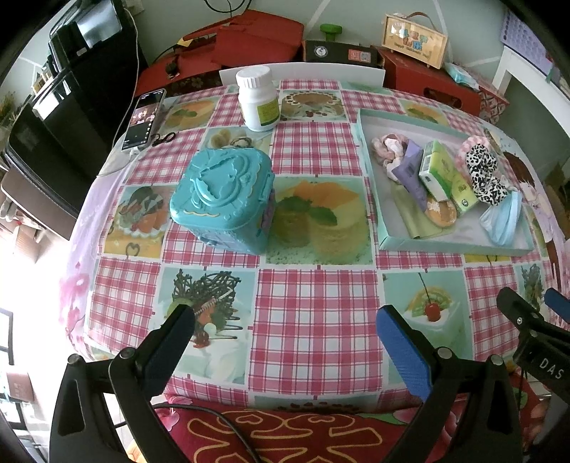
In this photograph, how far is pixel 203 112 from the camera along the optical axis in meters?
0.356

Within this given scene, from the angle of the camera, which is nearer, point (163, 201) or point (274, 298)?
point (274, 298)

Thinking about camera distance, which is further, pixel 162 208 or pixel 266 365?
pixel 162 208

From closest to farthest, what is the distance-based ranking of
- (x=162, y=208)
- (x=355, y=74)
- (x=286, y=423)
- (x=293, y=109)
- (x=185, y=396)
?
(x=286, y=423) < (x=185, y=396) < (x=162, y=208) < (x=293, y=109) < (x=355, y=74)

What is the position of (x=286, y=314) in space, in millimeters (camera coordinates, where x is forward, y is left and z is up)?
(201, -2, -66)

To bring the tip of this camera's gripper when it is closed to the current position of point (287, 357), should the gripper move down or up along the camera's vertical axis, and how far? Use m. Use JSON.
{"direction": "down", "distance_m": 0.068}

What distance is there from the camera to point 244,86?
238mm

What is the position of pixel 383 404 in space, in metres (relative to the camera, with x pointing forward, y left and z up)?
(0.151, -0.094, -0.152)

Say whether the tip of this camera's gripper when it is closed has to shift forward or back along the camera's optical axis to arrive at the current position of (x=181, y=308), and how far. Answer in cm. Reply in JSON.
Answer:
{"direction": "back", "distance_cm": 3.7}

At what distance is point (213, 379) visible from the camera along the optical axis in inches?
6.86

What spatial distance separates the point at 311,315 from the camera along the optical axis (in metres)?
0.198

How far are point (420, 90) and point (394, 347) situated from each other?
25.37 inches

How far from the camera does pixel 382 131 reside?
0.965 feet

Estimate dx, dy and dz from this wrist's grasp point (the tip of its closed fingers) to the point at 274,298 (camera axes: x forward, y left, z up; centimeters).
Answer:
(7.8, 0.9, -1.8)

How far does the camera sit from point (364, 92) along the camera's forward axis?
13.88 inches

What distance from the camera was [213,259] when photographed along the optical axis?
0.762ft

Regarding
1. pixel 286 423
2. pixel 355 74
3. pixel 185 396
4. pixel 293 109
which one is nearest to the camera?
pixel 286 423

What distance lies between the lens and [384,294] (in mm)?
200

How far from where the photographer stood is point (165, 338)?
74 mm

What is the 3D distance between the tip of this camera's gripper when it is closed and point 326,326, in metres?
0.084

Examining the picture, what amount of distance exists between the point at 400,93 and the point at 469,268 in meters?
0.406

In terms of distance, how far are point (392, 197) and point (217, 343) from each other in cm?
25.5

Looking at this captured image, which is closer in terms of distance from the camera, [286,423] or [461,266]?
[286,423]

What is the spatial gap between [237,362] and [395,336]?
0.500ft

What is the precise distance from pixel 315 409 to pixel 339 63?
61.8 cm

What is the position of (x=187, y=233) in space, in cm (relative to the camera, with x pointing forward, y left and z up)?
(24.8, 11.8, 1.4)

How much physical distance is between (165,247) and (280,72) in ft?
1.504
